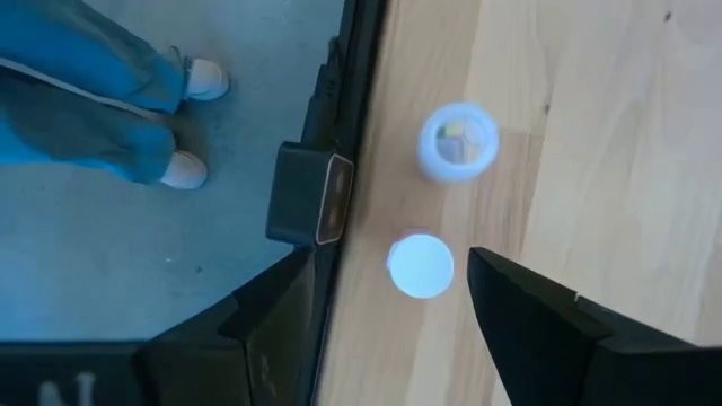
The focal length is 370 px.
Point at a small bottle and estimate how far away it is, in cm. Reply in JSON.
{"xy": [459, 131], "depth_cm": 14.4}
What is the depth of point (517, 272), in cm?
8.8
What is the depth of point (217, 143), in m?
1.066
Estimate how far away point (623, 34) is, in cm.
19.1
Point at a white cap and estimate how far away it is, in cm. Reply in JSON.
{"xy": [420, 263], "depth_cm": 14.6}
